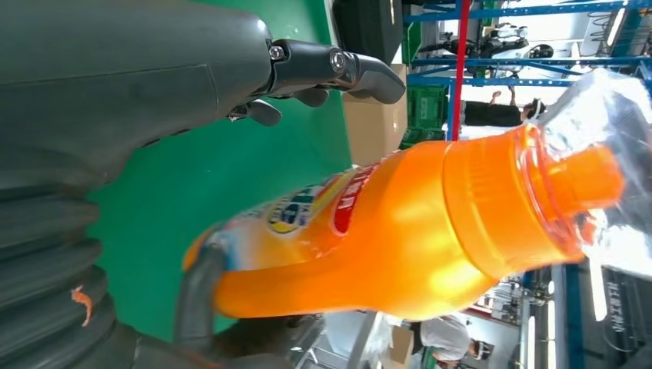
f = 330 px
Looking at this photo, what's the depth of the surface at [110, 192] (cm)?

around 35.0 centimeters

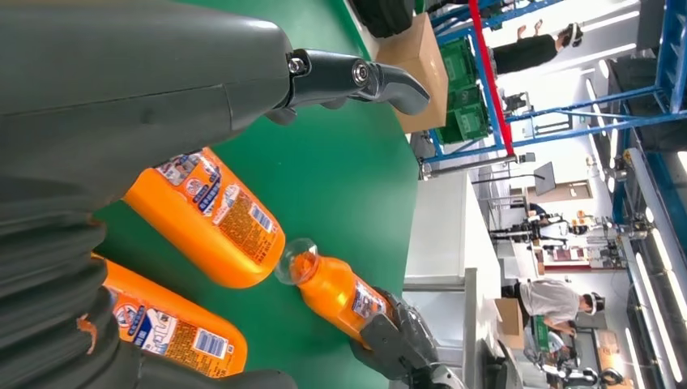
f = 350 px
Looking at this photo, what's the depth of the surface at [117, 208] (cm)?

around 28.2 centimeters

